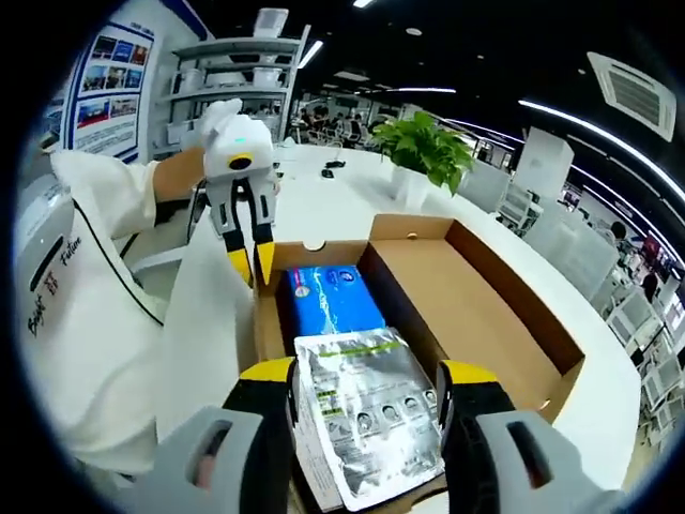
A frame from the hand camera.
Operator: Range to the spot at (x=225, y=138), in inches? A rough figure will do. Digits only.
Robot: 6
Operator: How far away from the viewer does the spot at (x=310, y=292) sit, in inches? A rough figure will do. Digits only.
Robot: 10
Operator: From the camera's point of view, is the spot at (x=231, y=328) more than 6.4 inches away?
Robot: yes
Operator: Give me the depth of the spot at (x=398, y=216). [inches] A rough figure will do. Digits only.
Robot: 12
